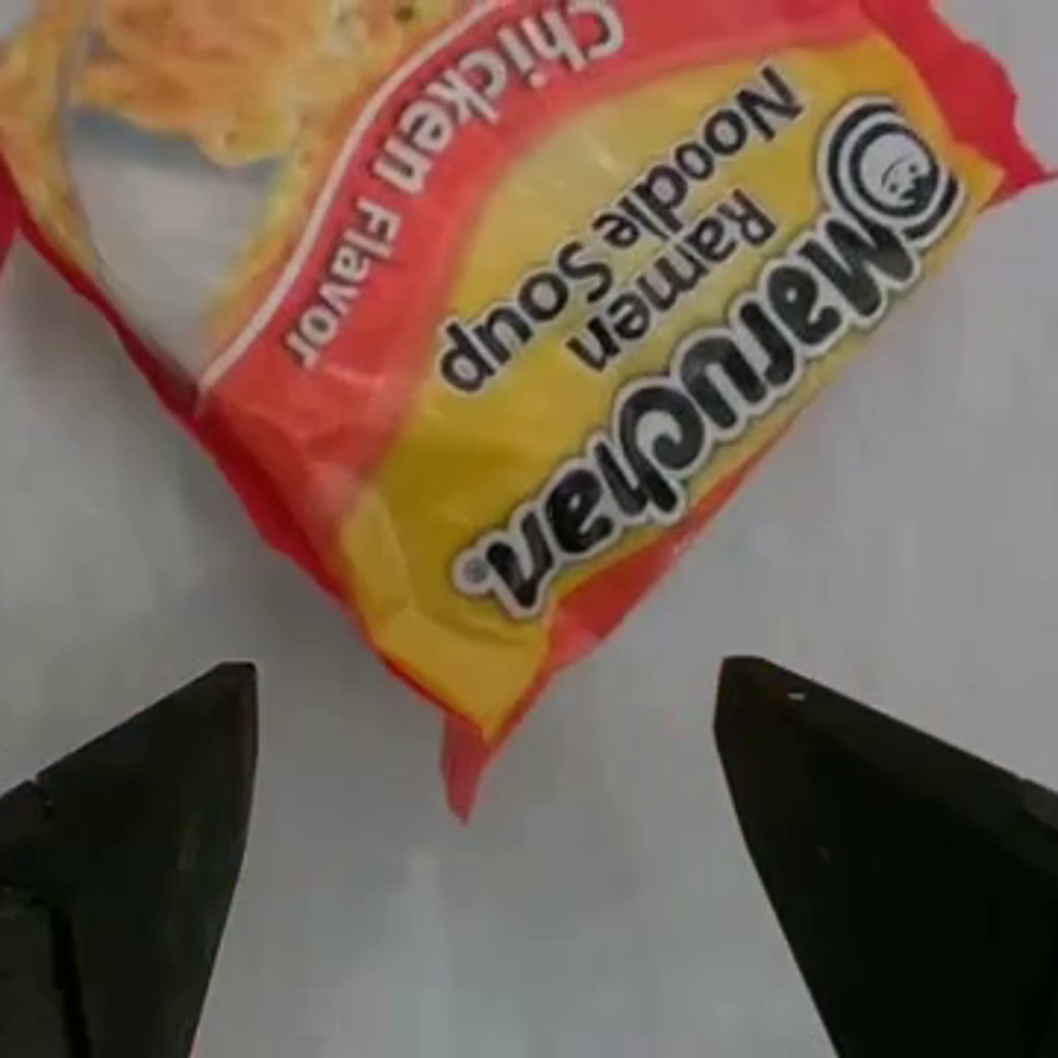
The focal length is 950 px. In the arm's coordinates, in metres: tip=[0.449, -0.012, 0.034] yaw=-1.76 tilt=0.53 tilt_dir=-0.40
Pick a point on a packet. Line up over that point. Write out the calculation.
Packet: pixel (489, 248)
Spot straight below the gripper: (475, 694)
Offset right in the image ≈ 0.002 m
Offset up in the image ≈ 0.055 m
Image right, in the arm's axes = (cos(yaw), sin(yaw)) = (cos(-1.76), sin(-1.76)) = (-0.188, -0.982)
Image up, in the arm's axes = (-sin(yaw), cos(yaw)) = (0.982, -0.188)
Move = offset right × image right + offset up × image up = 0.002 × (-0.188, -0.982) + 0.055 × (0.982, -0.188) = (0.054, -0.012) m
Target = tip + move = (0.449, -0.012) + (0.054, -0.012) = (0.503, -0.024) m
Distance to move = √(0.054² + (-0.012)²) = 0.055 m
Lined up before the move (within 0.02 m)? 0.055 ≥ 0.02, so no
